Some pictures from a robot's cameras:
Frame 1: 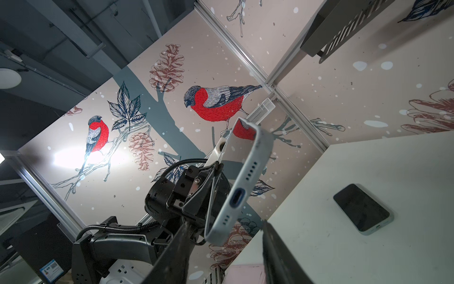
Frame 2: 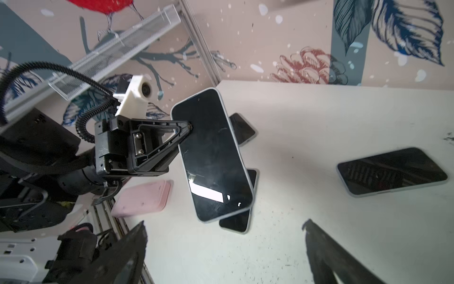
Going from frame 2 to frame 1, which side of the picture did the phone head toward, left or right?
Right
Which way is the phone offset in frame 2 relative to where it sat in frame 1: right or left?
Left
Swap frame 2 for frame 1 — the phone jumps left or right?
Right
